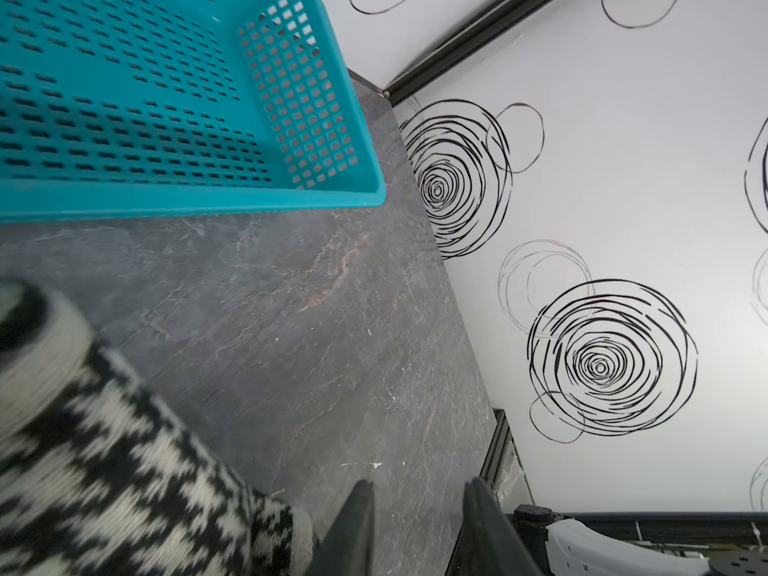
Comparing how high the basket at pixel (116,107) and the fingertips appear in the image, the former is higher.
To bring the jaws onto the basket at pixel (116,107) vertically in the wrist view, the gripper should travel 96mm up.
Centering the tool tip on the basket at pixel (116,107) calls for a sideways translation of 215mm left.
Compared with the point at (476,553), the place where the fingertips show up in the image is higher.
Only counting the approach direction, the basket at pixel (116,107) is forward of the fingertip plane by 210mm.
